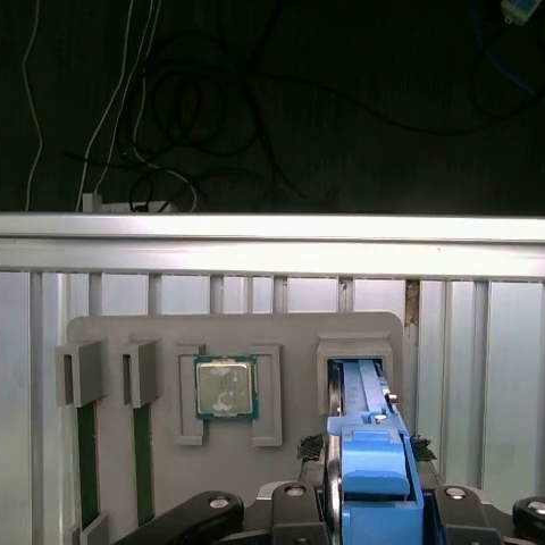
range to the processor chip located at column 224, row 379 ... 26 centimetres.
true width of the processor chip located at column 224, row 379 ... 3 centimetres.
